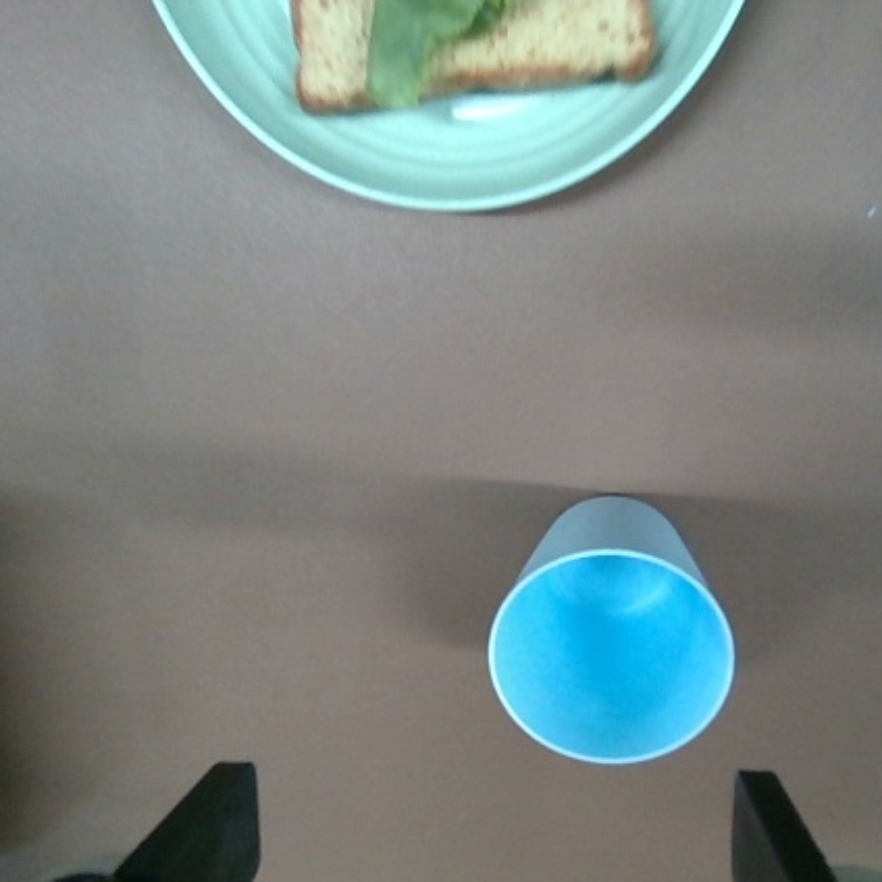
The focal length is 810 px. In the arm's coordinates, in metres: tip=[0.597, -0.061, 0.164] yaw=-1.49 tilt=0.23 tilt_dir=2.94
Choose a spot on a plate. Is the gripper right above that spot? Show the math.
Plate: at (473, 150)
Where the gripper would land: (549, 529)
Gap right in the picture: about -0.024 m
Gap up in the picture: about 0.141 m
Picture right, in the arm's axes = (cos(yaw), sin(yaw)) = (cos(-1.49), sin(-1.49)) = (0.081, -0.997)
Picture up, in the arm's axes = (-sin(yaw), cos(yaw)) = (0.997, 0.081)
Move = gap right * picture right + gap up * picture up = -0.024 * (0.081, -0.997) + 0.141 * (0.997, 0.081) = (0.139, 0.035) m
Target = tip + move = (0.597, -0.061) + (0.139, 0.035) = (0.736, -0.026) m
Length of the move = sqrt(0.139^2 + 0.035^2) = 0.143 m
Lined up (within 0.02 m)? 0.143 >= 0.02, so no
